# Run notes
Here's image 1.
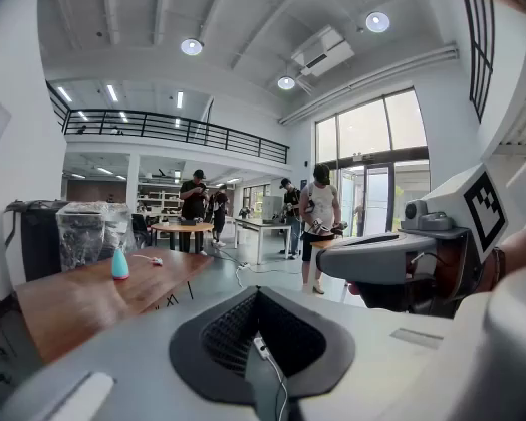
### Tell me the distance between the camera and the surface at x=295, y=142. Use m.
Around 5.37 m.

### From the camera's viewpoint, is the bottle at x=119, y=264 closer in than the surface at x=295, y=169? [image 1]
Yep.

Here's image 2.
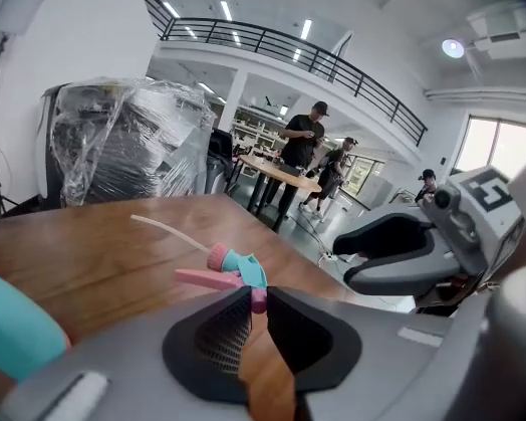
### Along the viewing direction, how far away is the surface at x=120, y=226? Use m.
Around 0.23 m.

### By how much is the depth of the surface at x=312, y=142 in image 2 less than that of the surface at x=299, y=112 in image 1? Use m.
2.81 m.

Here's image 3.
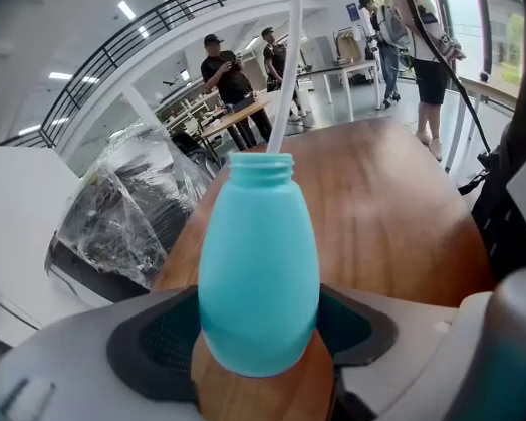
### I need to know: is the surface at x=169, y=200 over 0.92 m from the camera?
Nope.

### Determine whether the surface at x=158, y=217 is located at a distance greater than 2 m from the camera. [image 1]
Yep.

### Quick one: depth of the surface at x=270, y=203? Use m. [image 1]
Around 5.72 m.

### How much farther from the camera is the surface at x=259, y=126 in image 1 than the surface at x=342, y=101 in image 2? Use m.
2.28 m.

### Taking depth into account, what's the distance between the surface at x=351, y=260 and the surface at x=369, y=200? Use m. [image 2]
Around 3.03 m.

